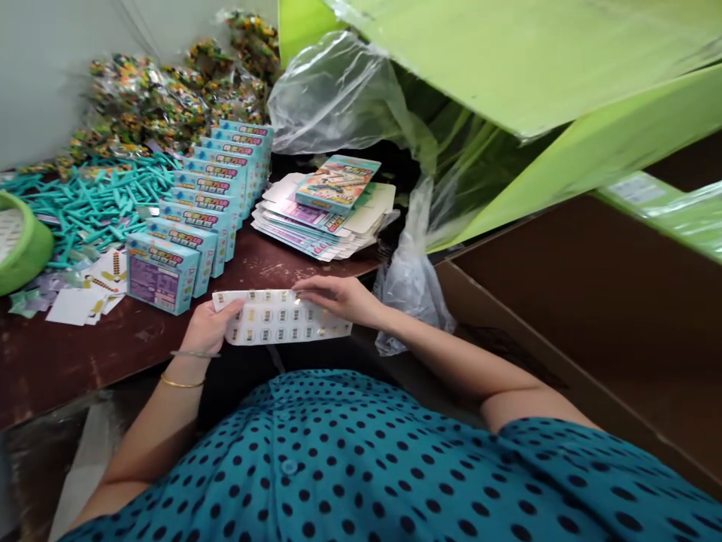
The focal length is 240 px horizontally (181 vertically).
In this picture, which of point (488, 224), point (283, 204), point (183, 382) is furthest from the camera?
point (283, 204)

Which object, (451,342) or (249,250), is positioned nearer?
(451,342)

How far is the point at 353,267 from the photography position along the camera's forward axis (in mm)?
553

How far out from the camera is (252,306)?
31.6cm

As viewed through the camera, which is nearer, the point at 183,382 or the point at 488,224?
the point at 183,382

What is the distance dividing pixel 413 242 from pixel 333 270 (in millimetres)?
174

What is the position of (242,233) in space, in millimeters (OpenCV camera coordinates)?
(-284, -123, 521)

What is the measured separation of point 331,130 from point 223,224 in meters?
0.374

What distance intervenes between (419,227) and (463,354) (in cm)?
30.9

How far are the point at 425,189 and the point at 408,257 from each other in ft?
0.642

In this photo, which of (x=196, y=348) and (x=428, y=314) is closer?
(x=196, y=348)

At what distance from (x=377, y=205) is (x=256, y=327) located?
45.5cm

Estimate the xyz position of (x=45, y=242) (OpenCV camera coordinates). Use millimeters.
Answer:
(-681, -86, 337)

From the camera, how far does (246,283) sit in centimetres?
47.2

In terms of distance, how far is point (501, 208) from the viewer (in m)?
0.385

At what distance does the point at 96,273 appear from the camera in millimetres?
370

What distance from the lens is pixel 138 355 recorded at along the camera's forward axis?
0.351 m

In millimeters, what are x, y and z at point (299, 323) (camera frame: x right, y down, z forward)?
(-92, 105, 347)

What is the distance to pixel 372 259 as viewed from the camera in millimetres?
579

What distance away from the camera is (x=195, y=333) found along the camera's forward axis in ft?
0.867

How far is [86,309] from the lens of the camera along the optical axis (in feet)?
1.140

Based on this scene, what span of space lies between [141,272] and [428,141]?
2.262ft

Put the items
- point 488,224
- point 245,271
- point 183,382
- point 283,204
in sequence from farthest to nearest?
1. point 283,204
2. point 245,271
3. point 488,224
4. point 183,382
